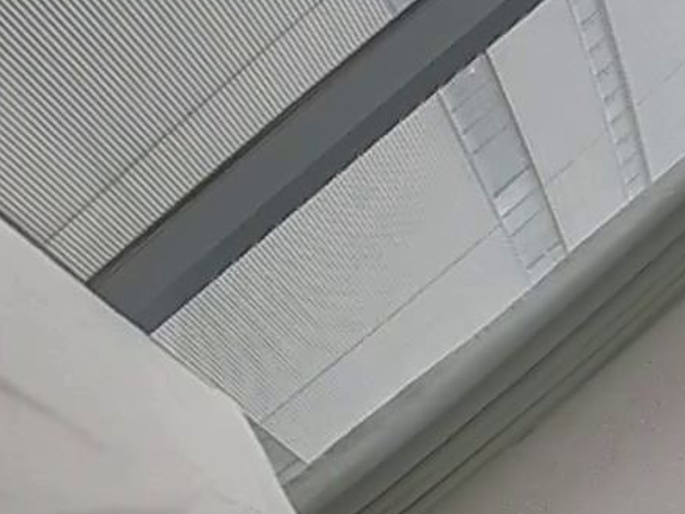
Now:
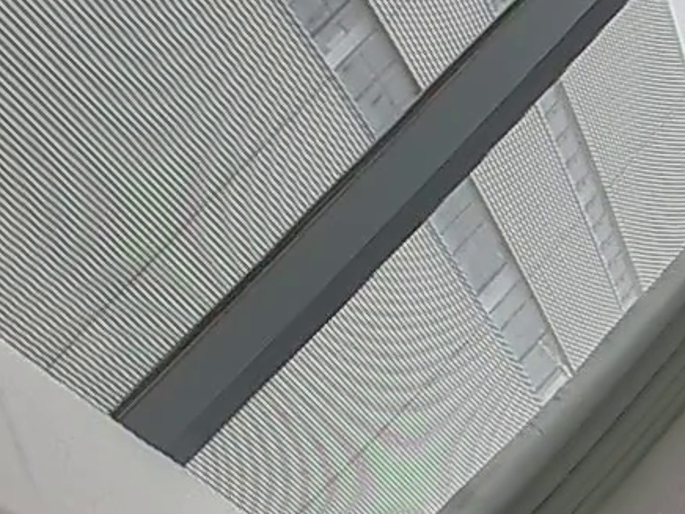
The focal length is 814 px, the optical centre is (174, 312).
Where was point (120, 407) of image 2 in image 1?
[108, 264]
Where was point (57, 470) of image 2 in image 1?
[16, 326]
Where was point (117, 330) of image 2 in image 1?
[96, 206]
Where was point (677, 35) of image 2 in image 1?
out of view
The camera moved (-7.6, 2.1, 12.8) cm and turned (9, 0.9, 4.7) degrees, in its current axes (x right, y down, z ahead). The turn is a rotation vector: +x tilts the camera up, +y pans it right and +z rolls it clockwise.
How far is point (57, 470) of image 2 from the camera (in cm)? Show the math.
Same point in image 1: (16, 326)
Lens distortion: small
Without the rotation = (16, 326) rotated by (-9, -0.9, -4.7) degrees = (7, 469)
Disparity in x = 7 - 57 = -50 px
Pixels from centre = 7 - 174 = -167 px
Depth = (focal length × move right - pixels from centre × move ahead) / disparity = (814 × (-7.6) - (-167) × 12.8) / (-50) = (-6186.4 - (-2137.6)) / (-50) = -4048.8 / (-50) = 81.0 cm
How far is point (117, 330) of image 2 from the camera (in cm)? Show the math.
Same point in image 1: (96, 206)
Lens distortion: small
Without the rotation = (96, 206) rotated by (-9, -0.9, -4.7) degrees = (81, 341)
Disparity in x = 81 - 117 = -36 px
Pixels from centre = 81 - 174 = -93 px
Depth = (focal length × move right - pixels from centre × move ahead) / disparity = (814 × (-7.6) - (-93) × 12.8) / (-36) = (-6186.4 - (-1190.4)) / (-36) = -4996 / (-36) = 138.8 cm
